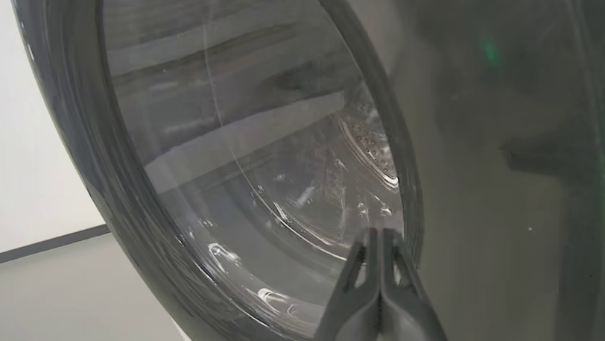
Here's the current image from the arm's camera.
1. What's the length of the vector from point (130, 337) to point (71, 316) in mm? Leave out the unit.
251
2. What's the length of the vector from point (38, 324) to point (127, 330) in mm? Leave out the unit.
291
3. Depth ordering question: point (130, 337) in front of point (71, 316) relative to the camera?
yep
